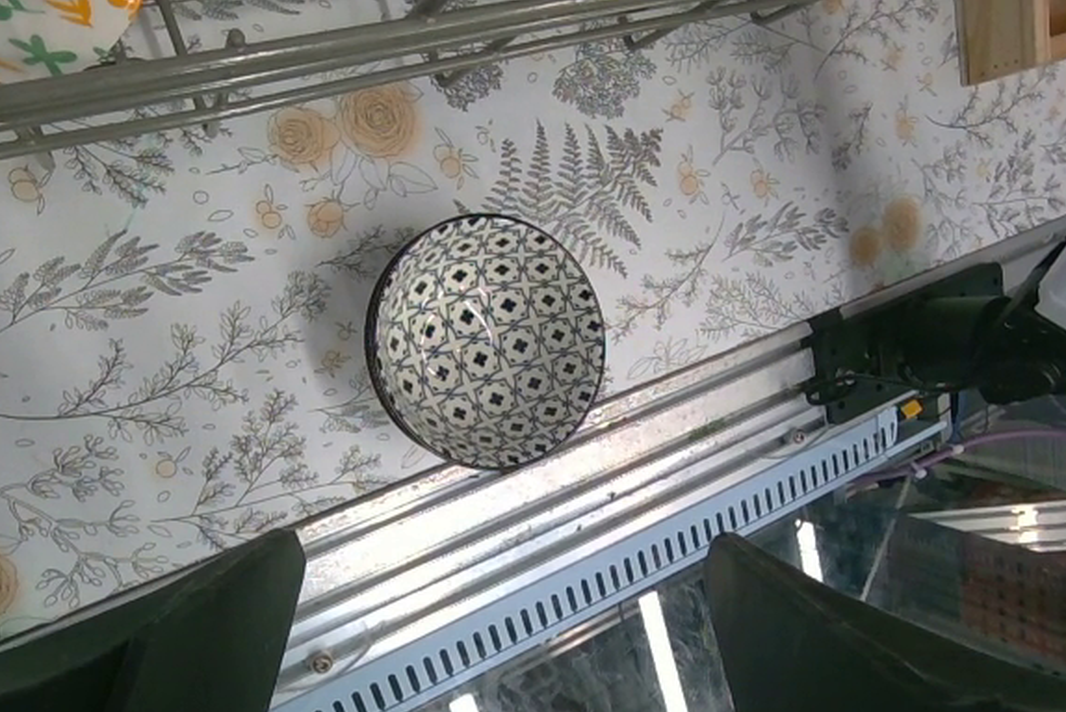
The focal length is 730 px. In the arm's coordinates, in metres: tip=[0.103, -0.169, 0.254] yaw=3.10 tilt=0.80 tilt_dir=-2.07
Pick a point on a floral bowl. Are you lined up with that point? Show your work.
Floral bowl: at (483, 322)
Spot straight below the gripper: (303, 413)
Offset right in the picture ≈ 0.068 m
Offset up in the picture ≈ 0.046 m
Picture right, in the arm's axes = (cos(yaw), sin(yaw)) = (cos(3.10), sin(3.10)) = (-0.999, 0.042)
Picture up, in the arm's axes = (-sin(yaw), cos(yaw)) = (-0.042, -0.999)
Move = offset right * picture right + offset up * picture up = 0.068 * (-0.999, 0.042) + 0.046 * (-0.042, -0.999) = (-0.070, -0.043) m
Goal = tip + move = (0.103, -0.169) + (-0.070, -0.043) = (0.033, -0.212) m
Distance to move = sqrt((-0.070)^2 + (-0.043)^2) = 0.082 m
Lined up (within 0.02 m)? 0.082 >= 0.02, so no
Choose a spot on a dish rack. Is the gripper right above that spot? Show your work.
Dish rack: at (125, 99)
Spot straight below the gripper: (303, 413)
Offset right in the picture ≈ -0.066 m
Offset up in the picture ≈ 0.104 m
Picture right, in the arm's axes = (cos(yaw), sin(yaw)) = (cos(3.10), sin(3.10)) = (-0.999, 0.042)
Picture up, in the arm's axes = (-sin(yaw), cos(yaw)) = (-0.042, -0.999)
Move = offset right * picture right + offset up * picture up = -0.066 * (-0.999, 0.042) + 0.104 * (-0.042, -0.999) = (0.062, -0.107) m
Goal = tip + move = (0.103, -0.169) + (0.062, -0.107) = (0.165, -0.276) m
Distance to move = sqrt(0.062^2 + (-0.107)^2) = 0.124 m
Lined up (within 0.02 m)? 0.124 >= 0.02, so no
